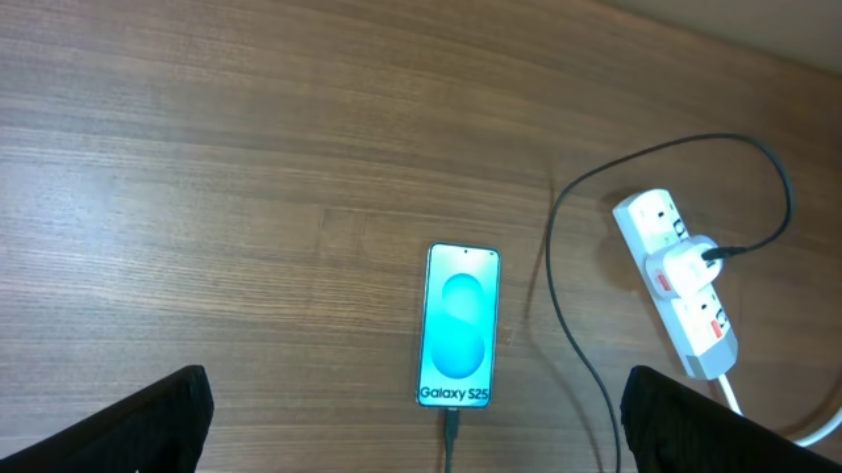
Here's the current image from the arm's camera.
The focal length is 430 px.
**In the camera view, which way is the white adapter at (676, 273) from the phone: left or right?**
right

**Does the phone have a width below 10 cm?**
yes

